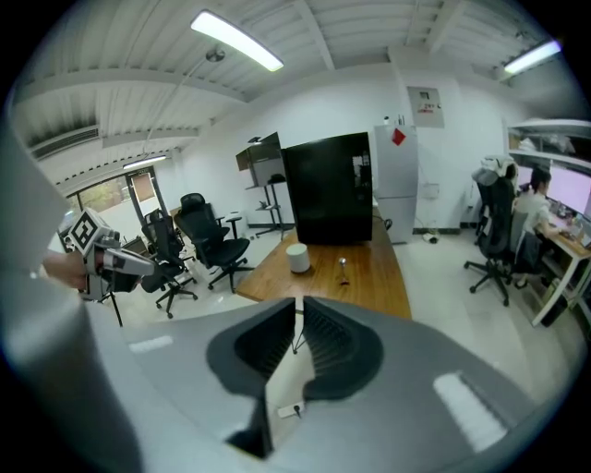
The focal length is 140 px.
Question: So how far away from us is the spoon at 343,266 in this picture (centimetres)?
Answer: 52.1 centimetres

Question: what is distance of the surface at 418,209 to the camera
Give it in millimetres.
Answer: 1622 millimetres

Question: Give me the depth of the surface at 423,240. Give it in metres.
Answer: 1.605 metres

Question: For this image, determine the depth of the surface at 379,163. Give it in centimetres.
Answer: 133.7 centimetres

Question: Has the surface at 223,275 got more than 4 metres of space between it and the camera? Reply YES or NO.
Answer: NO

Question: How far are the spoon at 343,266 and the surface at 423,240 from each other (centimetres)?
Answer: 197.9 centimetres

